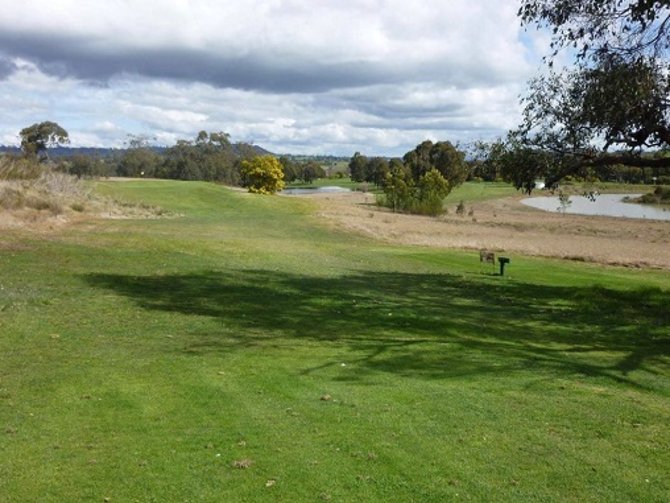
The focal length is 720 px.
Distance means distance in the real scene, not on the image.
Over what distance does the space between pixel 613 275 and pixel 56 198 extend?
30.8 m

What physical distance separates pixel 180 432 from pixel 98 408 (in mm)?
1550

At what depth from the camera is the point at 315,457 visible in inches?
283

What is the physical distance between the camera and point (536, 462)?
7.21 metres

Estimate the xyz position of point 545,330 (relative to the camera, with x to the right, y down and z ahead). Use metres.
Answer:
(4.84, 1.82, 16.66)

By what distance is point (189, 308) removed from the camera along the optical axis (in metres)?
17.5

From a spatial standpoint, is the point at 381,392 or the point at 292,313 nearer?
the point at 381,392

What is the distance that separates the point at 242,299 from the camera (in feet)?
63.4

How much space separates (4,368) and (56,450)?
423 centimetres

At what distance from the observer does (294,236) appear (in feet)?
147

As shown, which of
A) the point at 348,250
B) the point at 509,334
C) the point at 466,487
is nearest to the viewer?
the point at 466,487

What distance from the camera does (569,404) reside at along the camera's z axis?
946cm

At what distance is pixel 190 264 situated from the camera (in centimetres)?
2589

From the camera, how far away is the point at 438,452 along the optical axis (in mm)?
7396

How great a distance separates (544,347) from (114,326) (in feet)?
28.8

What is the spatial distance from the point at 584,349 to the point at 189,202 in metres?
61.7

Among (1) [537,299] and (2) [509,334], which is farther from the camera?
(1) [537,299]

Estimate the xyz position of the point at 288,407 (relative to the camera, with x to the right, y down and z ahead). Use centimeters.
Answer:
(-59, 196, 898)

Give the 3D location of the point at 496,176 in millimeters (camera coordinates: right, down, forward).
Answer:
(5085, -2369, 22751)

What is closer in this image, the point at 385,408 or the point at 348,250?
the point at 385,408

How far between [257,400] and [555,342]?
322 inches

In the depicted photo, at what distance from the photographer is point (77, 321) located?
49.4 feet

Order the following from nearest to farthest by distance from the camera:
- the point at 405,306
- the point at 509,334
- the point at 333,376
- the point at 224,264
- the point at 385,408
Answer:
the point at 385,408, the point at 333,376, the point at 509,334, the point at 405,306, the point at 224,264
